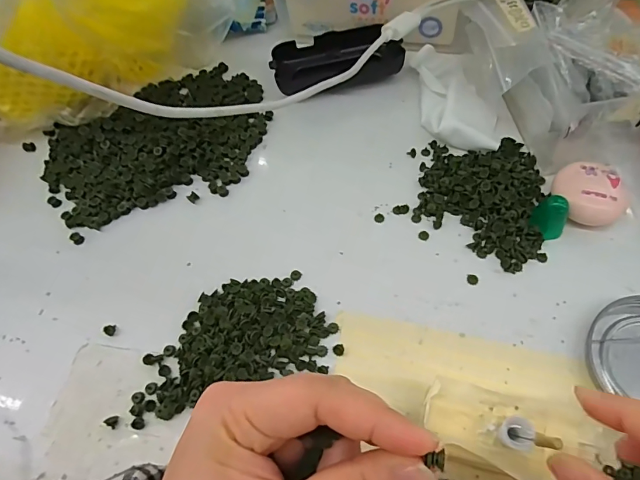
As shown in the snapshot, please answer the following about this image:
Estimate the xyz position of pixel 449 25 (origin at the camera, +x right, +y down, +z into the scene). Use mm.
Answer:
(114, -188, 364)

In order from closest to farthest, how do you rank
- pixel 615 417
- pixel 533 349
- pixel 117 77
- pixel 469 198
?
pixel 615 417 < pixel 533 349 < pixel 469 198 < pixel 117 77

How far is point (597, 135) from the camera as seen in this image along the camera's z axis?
1.009ft

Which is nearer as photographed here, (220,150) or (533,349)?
(533,349)

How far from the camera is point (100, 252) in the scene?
322 mm

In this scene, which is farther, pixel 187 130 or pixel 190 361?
pixel 187 130

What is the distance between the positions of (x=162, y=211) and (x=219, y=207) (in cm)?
4.2

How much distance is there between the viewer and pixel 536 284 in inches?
10.51

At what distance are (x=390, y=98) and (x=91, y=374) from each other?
300 millimetres

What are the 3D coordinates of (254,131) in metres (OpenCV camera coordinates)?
(-0.053, -0.089, 0.356)

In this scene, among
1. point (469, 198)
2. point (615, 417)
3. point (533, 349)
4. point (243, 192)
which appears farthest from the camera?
point (243, 192)

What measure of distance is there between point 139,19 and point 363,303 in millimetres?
238

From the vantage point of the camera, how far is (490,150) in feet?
1.032

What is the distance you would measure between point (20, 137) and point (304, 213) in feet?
0.815

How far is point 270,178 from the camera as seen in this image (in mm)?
336

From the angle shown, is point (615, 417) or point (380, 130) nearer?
point (615, 417)

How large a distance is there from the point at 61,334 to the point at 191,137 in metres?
0.166

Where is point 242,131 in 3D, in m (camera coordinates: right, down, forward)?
(-0.063, -0.089, 0.354)

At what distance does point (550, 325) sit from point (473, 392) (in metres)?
0.082

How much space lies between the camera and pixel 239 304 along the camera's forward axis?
0.276m

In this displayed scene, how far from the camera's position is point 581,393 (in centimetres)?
16.8

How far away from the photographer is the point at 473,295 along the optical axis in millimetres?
269

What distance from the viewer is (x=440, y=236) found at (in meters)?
0.292
